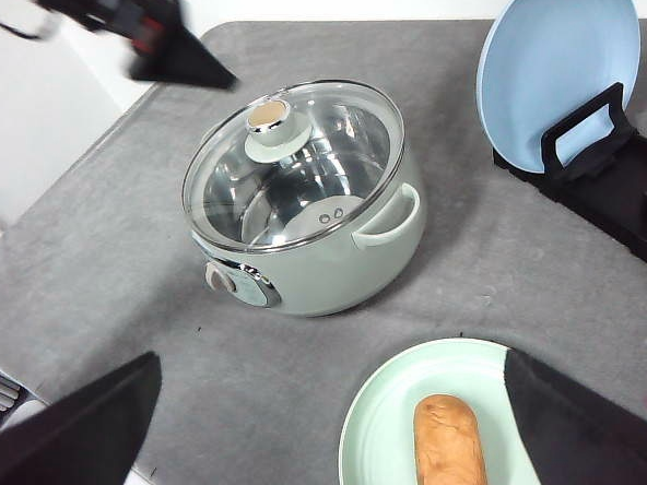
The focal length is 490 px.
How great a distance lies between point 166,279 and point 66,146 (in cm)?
111.2

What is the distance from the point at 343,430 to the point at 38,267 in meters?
0.56

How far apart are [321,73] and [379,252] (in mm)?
474

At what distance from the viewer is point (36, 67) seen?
1.40 metres

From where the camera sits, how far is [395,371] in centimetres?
45.3

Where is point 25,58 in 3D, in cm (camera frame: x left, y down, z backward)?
(81.0, -50.2, -137.1)

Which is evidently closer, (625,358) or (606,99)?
(625,358)

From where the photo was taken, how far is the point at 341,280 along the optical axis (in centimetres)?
47.3

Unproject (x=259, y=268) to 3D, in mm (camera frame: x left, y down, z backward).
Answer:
(60, 24, -463)

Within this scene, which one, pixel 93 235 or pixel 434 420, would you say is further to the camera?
pixel 93 235

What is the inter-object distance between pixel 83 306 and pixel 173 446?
0.27 m

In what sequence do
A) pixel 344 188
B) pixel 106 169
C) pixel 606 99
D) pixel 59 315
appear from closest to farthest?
pixel 606 99
pixel 344 188
pixel 59 315
pixel 106 169

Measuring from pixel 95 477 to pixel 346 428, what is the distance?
0.37m

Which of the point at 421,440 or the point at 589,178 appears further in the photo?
the point at 589,178

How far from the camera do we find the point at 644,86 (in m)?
0.59

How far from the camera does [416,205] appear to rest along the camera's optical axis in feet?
1.42

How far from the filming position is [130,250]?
711mm

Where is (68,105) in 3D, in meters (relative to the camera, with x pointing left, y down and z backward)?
(0.762, -0.410, -1.505)

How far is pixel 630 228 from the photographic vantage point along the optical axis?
1.510 ft

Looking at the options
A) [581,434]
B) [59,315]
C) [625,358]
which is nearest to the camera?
[581,434]

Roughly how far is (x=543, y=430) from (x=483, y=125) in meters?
0.44

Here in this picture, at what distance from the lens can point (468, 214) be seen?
560 mm

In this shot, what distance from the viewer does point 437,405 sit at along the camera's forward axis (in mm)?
391
